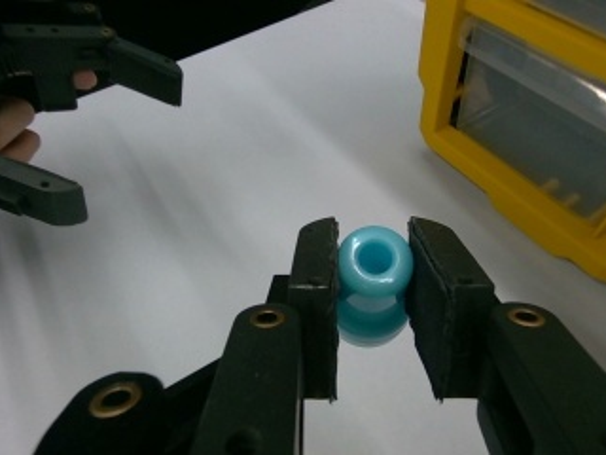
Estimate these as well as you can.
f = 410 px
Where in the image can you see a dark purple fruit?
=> This photo doesn't show any dark purple fruit.
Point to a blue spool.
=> (374, 266)
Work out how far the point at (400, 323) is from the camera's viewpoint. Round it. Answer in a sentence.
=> From the lens, the point at (400, 323) is about 10 centimetres away.
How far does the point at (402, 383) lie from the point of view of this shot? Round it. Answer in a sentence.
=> Measured from the camera, the point at (402, 383) is 21 centimetres away.
